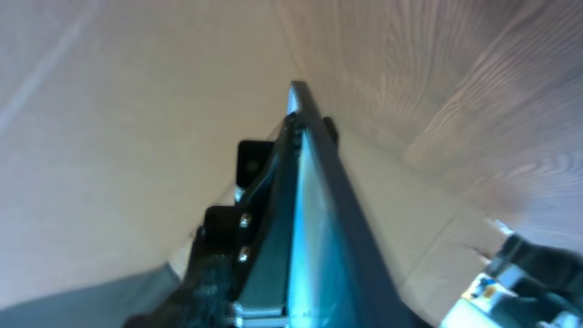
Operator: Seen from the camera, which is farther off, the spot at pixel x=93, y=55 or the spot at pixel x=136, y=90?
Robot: The spot at pixel x=136, y=90
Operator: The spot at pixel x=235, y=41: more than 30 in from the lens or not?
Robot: Nope
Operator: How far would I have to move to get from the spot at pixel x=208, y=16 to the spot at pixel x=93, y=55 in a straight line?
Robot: Roughly 7.4 in
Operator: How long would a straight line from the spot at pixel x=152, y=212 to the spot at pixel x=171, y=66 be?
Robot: Roughly 15.6 in
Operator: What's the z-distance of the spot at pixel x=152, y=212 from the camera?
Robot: Roughly 28.7 in
